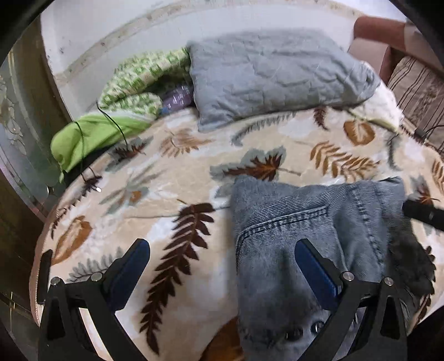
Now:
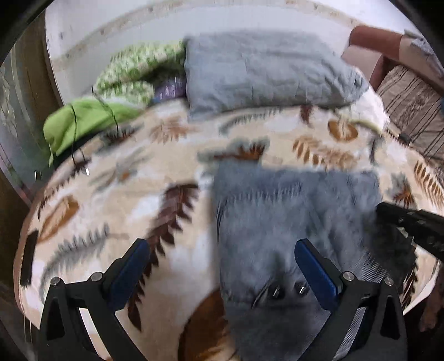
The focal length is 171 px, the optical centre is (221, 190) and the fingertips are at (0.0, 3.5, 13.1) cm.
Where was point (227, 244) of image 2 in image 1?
[246, 283]
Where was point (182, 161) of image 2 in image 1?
[195, 176]
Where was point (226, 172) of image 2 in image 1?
[243, 190]
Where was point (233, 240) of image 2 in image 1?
[253, 278]
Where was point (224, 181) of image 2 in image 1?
[242, 200]
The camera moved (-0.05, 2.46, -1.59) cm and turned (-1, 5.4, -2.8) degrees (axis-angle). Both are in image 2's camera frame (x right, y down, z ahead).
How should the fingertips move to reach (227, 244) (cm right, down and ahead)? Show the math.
Match in image 1: (246, 283)
Lens distortion: too large to triangulate
Depth ≈ 15.2 cm
Right of the camera = (x − centre x) × depth / focal length = (227 − 221) × 15.2 / 171 = 0.5 cm
Down from the camera = (y − centre y) × depth / focal length = (244 − 190) × 15.2 / 171 = 4.8 cm
From the fingertips = (right, down, depth) − fingertips = (0.5, 4.8, 15.2) − (0.0, 3.5, 13.1) = (0.5, 1.3, 2.1) cm
If I closed now, would that point be between the fingertips? no
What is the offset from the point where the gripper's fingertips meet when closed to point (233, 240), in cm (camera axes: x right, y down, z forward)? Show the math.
Match in image 1: (253, 278)
Lens distortion: too large to triangulate
Depth ≈ 15.2 cm
Right of the camera = (x − centre x) × depth / focal length = (233 − 221) × 15.2 / 171 = 1.1 cm
Down from the camera = (y − centre y) × depth / focal length = (240 − 190) × 15.2 / 171 = 4.4 cm
From the fingertips = (right, down, depth) − fingertips = (1.1, 4.4, 15.2) − (0.0, 3.5, 13.1) = (1.1, 0.9, 2.1) cm
If I closed now, would that point be between the fingertips? no
